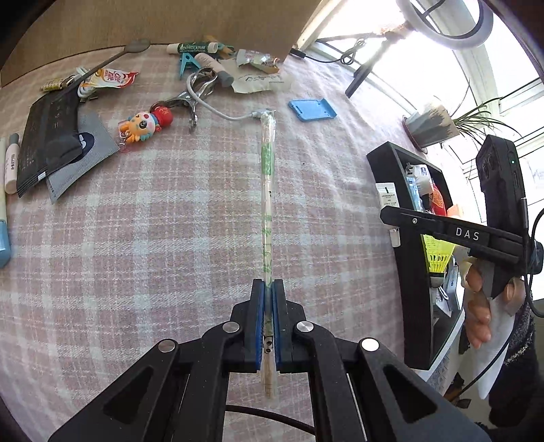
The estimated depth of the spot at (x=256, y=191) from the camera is 19.1cm.
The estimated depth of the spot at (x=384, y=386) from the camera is 4.5cm.
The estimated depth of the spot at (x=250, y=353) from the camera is 6.8cm.
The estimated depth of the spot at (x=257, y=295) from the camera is 10.2cm.
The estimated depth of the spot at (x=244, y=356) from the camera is 6.6cm.
